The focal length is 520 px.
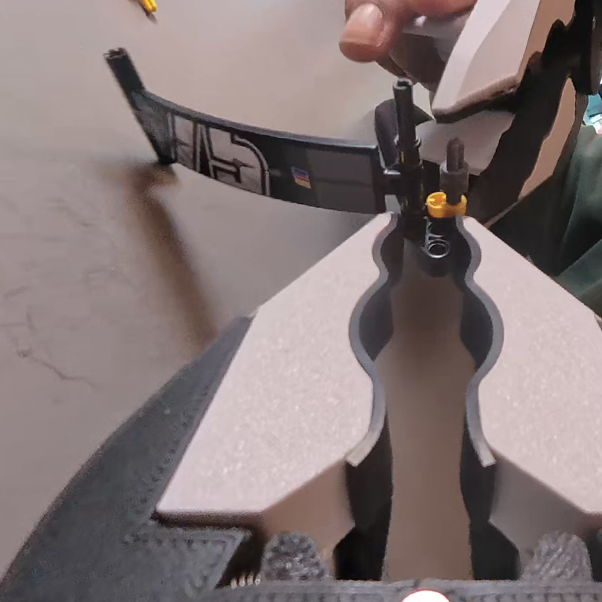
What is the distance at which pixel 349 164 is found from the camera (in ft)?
0.47

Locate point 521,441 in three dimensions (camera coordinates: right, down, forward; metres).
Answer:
(0.031, 0.019, 0.069)

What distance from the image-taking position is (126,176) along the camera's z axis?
19.0cm

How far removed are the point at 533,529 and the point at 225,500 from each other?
4.0cm

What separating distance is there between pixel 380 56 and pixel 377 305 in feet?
0.36

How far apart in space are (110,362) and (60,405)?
17 mm

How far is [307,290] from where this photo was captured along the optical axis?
106 mm

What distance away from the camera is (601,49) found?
0.20m

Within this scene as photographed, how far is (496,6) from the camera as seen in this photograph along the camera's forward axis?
132 millimetres

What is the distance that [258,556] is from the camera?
2.65 inches

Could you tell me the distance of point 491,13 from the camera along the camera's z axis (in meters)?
0.13

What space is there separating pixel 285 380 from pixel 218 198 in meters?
0.14

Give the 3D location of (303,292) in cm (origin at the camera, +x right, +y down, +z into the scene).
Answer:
(0.2, -0.2, 10.5)

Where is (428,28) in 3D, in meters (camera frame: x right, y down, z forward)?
(0.041, -0.087, 0.157)

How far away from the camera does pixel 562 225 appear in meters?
0.38

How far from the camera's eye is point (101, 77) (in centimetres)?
20.1
